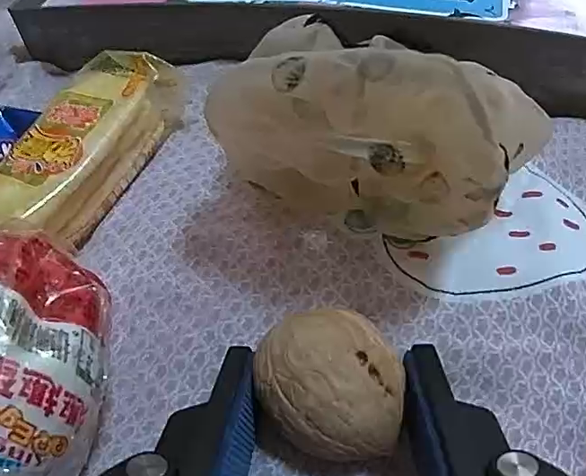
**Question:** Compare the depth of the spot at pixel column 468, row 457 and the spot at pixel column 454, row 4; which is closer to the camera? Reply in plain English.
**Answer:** Between the spot at pixel column 454, row 4 and the spot at pixel column 468, row 457, the nearer to the camera turns out to be the spot at pixel column 468, row 457.

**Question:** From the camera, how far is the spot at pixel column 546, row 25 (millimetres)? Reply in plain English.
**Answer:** Judging by eye, the spot at pixel column 546, row 25 is 217 millimeters from the camera.

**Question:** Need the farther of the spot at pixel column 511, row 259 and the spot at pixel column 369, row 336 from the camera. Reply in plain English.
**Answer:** Comparing the spot at pixel column 511, row 259 with the spot at pixel column 369, row 336, the object at greater depth is the spot at pixel column 511, row 259.

